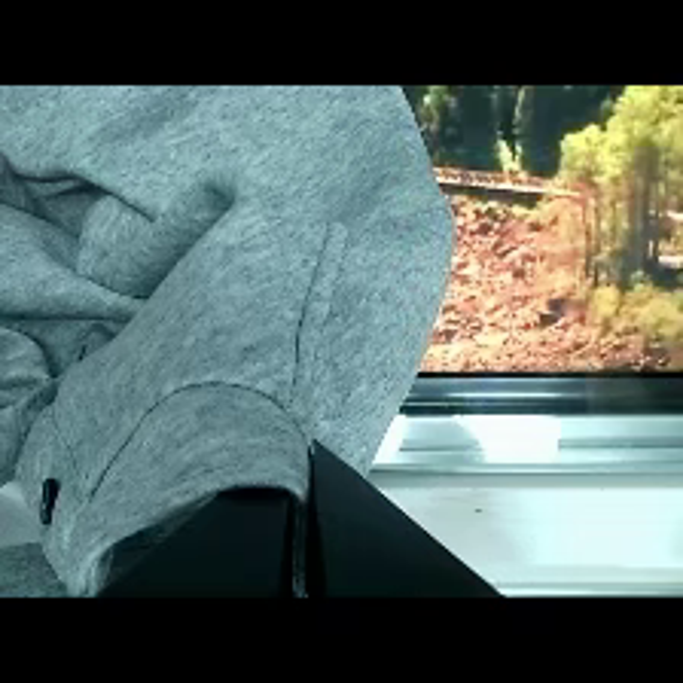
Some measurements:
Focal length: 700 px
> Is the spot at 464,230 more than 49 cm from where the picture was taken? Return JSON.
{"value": false}
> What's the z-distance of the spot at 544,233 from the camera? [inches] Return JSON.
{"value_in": 14.6}
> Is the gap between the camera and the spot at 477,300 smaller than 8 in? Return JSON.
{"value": false}
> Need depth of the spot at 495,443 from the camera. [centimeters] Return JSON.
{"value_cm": 41.4}
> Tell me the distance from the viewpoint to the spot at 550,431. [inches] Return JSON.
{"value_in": 16.2}
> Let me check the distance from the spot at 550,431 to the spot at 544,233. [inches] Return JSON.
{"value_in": 4.6}
